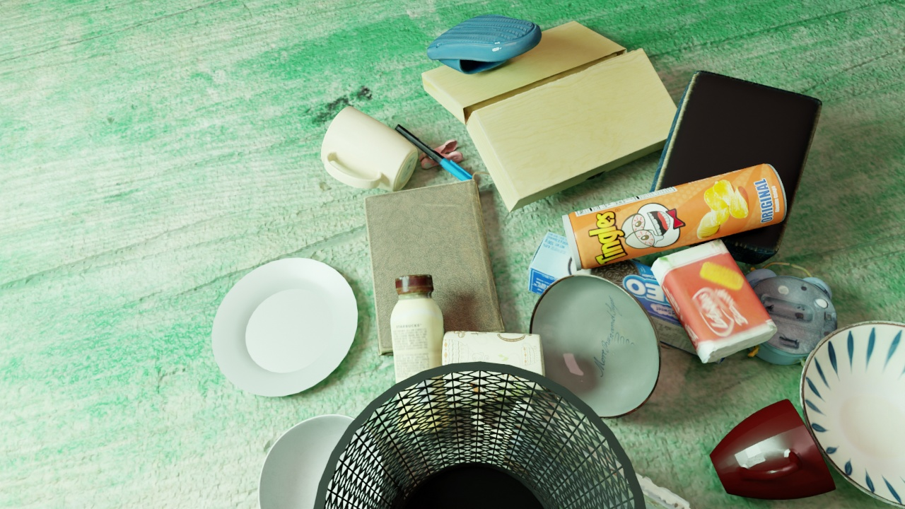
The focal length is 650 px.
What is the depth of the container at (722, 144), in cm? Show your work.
Opposite edges: (793, 91), (739, 261)
Physical size ≈ 20.3 cm
Apparent size = sqrt((793 - 739)^2 + (261 - 91)^2) = 178 px
Depth = focal length * physical size / apparent size = 650 * 20.3 / 178 = 74.1 cm
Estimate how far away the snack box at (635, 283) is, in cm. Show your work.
Opposite edges: (528, 280), (694, 346)
Physical size ≈ 19.7 cm
Apparent size = sqrt((694 - 528)^2 + (346 - 280)^2) = 179 px
Depth = focal length * physical size / apparent size = 650 * 19.7 / 179 = 71.5 cm
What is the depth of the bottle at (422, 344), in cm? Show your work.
Opposite edges: (414, 275), (422, 429)
Physical size ≈ 16.3 cm
Apparent size = sqrt((422 - 414)^2 + (429 - 275)^2) = 154 px
Depth = focal length * physical size / apparent size = 650 * 16.3 / 154 = 68.8 cm
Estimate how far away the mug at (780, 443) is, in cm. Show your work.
Opposite edges: (766, 406), (811, 496)
Physical size ≈ 9.4 cm
Apparent size = sqrt((811 - 766)^2 + (496 - 406)^2) = 101 px
Depth = focal length * physical size / apparent size = 650 * 9.4 / 101 = 60.5 cm
